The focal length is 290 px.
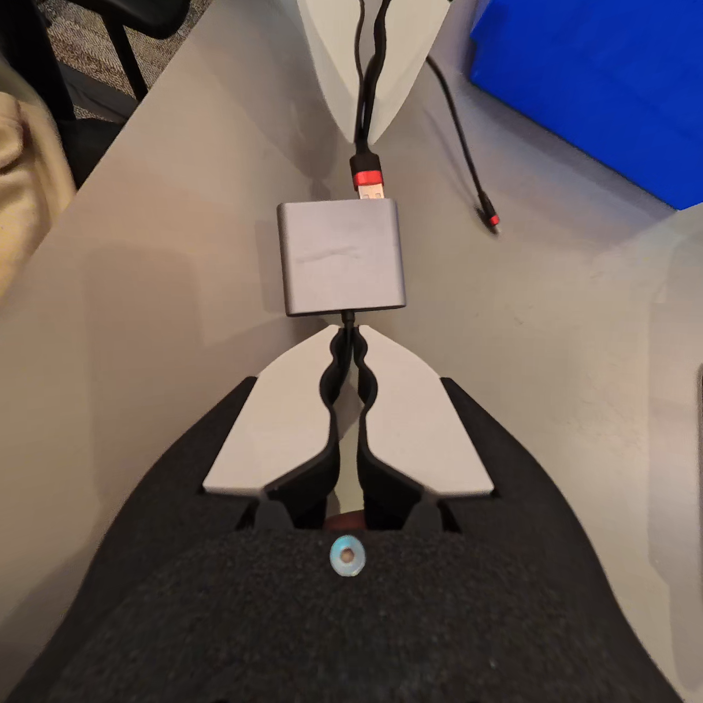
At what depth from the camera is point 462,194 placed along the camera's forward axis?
0.755 feet

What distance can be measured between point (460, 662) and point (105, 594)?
0.180ft

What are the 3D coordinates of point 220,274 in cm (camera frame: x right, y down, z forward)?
(-7.4, -4.4, 16.7)

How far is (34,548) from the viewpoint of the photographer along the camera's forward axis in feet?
0.405

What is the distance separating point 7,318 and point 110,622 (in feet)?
0.538

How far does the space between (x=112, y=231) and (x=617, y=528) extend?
373mm

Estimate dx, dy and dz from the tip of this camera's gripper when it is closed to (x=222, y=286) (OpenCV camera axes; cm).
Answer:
(-7.2, -2.7, 2.2)

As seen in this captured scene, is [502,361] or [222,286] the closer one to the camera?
[222,286]

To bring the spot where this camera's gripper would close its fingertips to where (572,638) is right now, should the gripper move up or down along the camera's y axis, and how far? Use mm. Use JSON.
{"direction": "down", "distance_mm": 49}

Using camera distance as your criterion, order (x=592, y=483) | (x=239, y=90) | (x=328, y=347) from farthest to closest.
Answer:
(x=592, y=483)
(x=239, y=90)
(x=328, y=347)

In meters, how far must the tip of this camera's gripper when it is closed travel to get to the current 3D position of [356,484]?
0.088

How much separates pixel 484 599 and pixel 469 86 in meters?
0.349

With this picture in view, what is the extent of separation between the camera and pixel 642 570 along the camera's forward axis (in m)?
0.211

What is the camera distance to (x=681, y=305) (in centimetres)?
28.2

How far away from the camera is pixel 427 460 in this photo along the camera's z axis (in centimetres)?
6.9

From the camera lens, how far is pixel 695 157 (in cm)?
25.6

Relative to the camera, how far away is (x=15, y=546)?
122 mm

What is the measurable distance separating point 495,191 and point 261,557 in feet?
0.935

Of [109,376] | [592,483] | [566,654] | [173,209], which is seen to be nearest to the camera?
[566,654]

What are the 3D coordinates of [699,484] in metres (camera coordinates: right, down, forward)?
(0.288, 0.110, 0.243)

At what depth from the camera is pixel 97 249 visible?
15.1 cm

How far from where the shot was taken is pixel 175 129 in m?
0.174

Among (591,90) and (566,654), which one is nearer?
(566,654)

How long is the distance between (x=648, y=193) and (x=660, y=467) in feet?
0.882

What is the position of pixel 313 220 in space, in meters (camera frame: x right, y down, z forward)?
(-0.018, -0.061, 0.137)

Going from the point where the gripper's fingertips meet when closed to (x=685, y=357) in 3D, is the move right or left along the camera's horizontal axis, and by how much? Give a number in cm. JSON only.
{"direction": "right", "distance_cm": 30.6}

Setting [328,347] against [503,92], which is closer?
[328,347]
